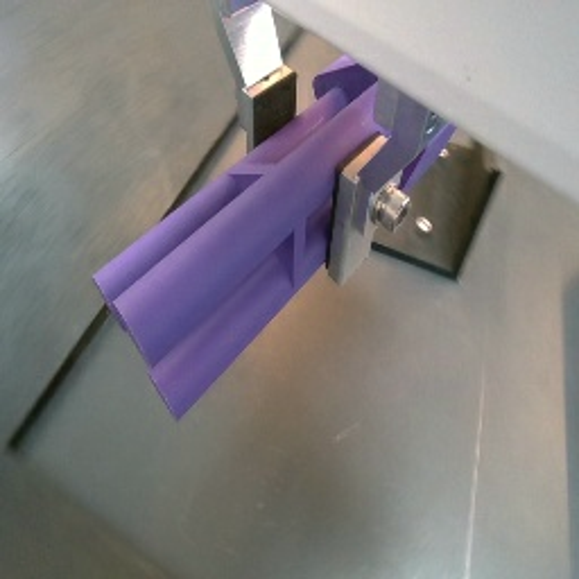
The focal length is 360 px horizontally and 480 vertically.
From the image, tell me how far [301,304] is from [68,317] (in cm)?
15.7

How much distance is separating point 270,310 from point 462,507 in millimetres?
148

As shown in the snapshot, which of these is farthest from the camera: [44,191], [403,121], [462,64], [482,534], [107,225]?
[107,225]

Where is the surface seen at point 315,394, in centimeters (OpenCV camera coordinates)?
(2.1, 4.8, 22.2)

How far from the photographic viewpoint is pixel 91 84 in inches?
10.43

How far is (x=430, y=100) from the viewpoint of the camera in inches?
2.66

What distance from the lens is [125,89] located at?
28.2cm

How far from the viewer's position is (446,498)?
19.1cm

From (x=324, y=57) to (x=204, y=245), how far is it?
1.268 ft

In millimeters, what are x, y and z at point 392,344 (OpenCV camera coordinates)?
(73, 27, 237)

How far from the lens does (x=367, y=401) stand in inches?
8.62

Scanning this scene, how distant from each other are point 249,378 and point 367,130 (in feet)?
0.472

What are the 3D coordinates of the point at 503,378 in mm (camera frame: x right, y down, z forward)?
(140, 42, 223)

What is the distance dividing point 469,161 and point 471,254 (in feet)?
0.250

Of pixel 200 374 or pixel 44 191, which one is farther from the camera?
pixel 44 191

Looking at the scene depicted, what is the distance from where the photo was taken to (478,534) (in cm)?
18.3

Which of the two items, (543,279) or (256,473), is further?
(543,279)

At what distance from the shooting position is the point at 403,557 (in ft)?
0.588

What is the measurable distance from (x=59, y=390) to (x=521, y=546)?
276mm

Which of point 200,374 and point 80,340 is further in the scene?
point 80,340

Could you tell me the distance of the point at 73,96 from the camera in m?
0.255

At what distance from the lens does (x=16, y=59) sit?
23.6cm

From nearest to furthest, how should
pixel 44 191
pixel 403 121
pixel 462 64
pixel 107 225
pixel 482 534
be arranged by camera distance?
pixel 462 64
pixel 403 121
pixel 482 534
pixel 44 191
pixel 107 225
